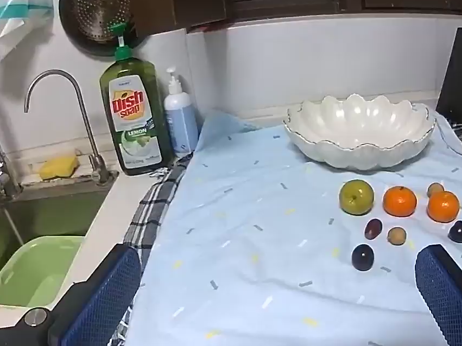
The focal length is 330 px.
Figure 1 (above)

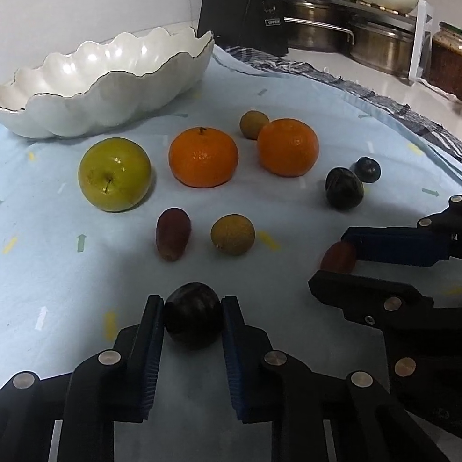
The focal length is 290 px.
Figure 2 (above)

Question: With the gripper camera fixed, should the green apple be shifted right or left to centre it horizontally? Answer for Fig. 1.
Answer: left

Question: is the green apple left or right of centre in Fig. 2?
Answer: left

